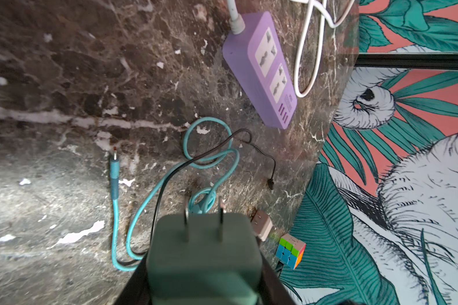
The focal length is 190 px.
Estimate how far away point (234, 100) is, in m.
0.237
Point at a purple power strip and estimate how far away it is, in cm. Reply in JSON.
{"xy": [253, 54], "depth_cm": 18.8}
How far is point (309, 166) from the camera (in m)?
0.580
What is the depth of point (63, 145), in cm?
12.4
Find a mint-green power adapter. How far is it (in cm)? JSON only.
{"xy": [203, 256], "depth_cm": 6.8}
